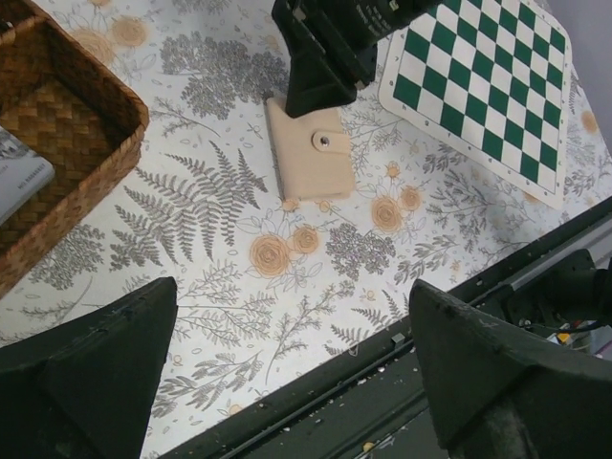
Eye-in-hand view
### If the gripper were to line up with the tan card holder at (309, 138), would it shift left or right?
Right

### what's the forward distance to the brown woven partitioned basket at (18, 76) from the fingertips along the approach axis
191 millimetres

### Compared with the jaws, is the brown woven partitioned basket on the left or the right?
Left

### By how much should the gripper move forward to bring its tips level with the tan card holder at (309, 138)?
258 millimetres

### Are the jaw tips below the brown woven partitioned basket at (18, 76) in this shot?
Yes

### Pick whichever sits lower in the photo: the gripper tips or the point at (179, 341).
The point at (179, 341)

